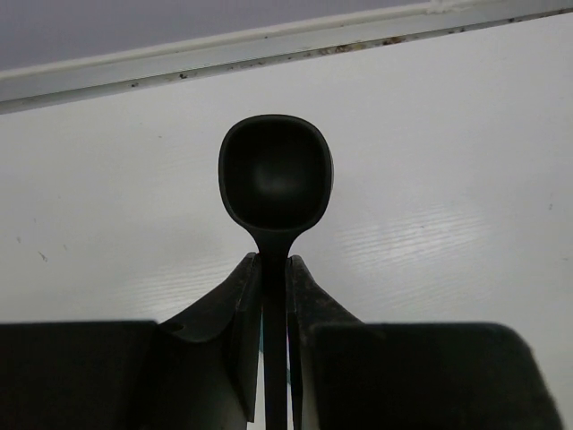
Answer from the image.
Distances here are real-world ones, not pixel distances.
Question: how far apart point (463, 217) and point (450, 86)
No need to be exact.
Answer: 129 millimetres

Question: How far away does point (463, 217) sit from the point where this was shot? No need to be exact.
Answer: 323 millimetres

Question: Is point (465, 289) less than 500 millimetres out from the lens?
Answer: yes

